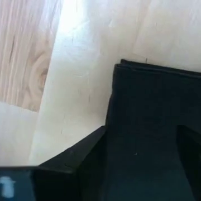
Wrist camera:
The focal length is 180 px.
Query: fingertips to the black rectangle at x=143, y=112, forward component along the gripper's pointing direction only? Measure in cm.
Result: ~1.1 cm
